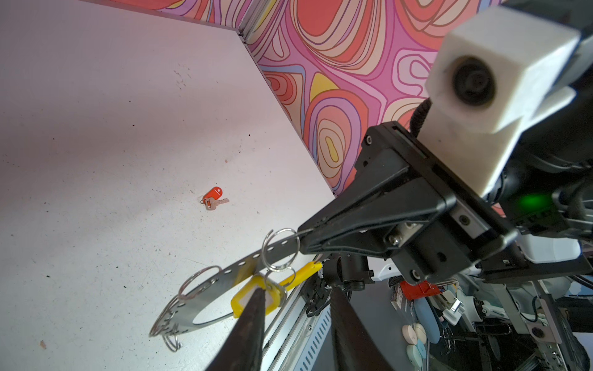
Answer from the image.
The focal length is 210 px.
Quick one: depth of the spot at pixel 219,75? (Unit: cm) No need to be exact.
about 59cm
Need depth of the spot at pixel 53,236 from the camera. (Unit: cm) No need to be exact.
about 27cm
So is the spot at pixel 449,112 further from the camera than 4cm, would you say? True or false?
true
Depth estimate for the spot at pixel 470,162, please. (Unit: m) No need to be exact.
about 0.12m
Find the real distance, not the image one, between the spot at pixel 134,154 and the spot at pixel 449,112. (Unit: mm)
about 455mm
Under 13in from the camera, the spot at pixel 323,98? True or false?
false
